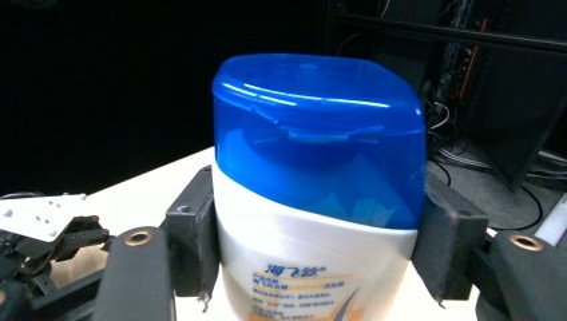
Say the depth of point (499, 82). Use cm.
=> 135.8cm.
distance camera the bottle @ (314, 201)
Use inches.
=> 2.5in.
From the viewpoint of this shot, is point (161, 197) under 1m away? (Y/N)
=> Y.
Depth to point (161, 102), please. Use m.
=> 0.955m.
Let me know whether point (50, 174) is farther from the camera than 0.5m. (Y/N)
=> Y.
